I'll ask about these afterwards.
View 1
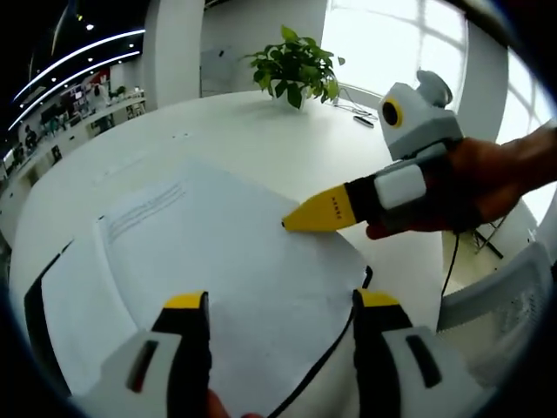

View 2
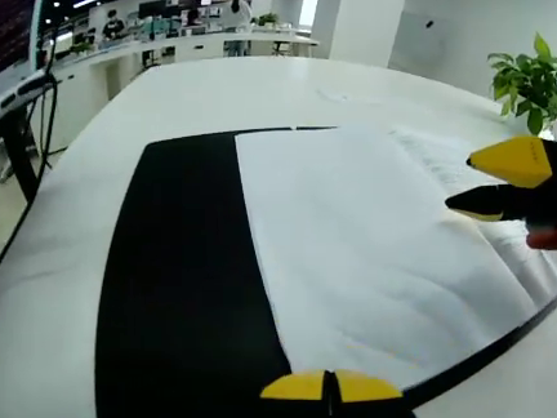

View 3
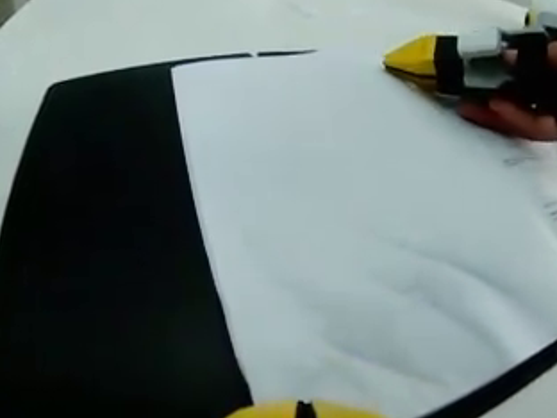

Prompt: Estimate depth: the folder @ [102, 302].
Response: Roughly 142 mm from the viewpoint.

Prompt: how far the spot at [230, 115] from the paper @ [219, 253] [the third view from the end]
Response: Best guess: 544 mm.

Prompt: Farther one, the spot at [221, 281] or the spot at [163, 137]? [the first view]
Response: Farther: the spot at [163, 137]

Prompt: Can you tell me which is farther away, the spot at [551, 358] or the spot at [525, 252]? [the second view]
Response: The spot at [525, 252].

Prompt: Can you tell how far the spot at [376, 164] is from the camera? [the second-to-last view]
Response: Around 268 mm.

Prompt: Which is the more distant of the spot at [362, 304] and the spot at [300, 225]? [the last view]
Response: The spot at [300, 225] is the more distant one.

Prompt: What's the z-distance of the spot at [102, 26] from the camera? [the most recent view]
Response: Close to 390 mm.

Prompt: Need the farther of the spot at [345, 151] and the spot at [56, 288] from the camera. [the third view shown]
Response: It's the spot at [345, 151].

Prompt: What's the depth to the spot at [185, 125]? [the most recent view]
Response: 232 mm or so.

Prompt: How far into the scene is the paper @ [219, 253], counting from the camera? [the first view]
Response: Close to 164 mm.

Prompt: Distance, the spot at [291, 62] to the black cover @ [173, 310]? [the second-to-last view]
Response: Around 854 mm, point to point.

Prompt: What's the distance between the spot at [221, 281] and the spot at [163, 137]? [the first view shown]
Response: It's about 438 mm.

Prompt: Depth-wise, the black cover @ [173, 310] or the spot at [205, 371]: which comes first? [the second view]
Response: The spot at [205, 371] is nearer.

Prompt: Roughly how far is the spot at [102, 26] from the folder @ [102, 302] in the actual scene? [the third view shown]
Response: The distance is about 391 mm.

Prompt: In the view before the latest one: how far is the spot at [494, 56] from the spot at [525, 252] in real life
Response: roughly 789 mm

